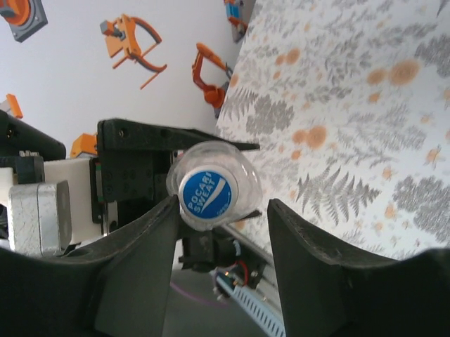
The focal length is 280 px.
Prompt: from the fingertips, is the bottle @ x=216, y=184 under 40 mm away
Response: yes

